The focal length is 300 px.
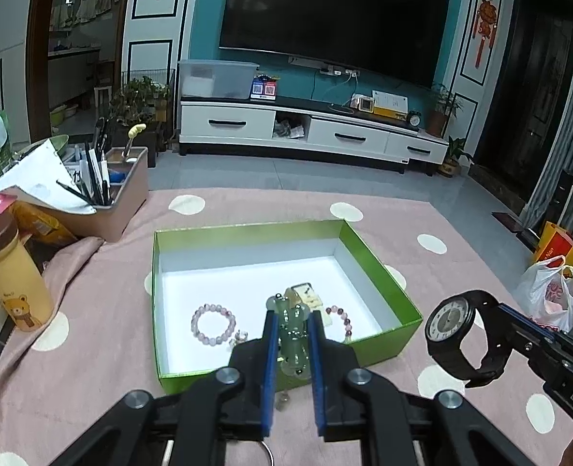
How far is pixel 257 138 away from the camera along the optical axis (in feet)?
6.075

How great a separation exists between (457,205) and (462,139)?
2.945 ft

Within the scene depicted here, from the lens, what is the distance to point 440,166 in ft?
7.740

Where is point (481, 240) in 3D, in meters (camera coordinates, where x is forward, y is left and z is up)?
(1.564, -1.210, -0.039)

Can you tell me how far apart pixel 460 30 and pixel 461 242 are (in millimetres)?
2355

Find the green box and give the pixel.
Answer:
(403,318)

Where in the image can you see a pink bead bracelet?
(214, 323)

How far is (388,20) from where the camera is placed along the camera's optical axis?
168.4 centimetres

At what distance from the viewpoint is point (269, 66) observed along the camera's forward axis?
1.869 meters

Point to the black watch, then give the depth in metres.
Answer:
[451, 323], 0.128 metres

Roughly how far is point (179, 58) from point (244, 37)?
463 mm

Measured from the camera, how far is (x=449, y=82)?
2059mm

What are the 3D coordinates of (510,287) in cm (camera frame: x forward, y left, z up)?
(120.6, -116.4, -27.4)

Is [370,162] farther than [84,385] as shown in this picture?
Yes

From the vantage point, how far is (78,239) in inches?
15.67

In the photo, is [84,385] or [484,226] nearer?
[84,385]

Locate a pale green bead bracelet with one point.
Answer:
(294, 338)

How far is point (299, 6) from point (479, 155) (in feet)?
7.313

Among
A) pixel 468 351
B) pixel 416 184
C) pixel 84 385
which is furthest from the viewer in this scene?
pixel 416 184

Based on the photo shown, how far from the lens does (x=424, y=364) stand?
0.325m

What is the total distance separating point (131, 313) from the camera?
1.069ft
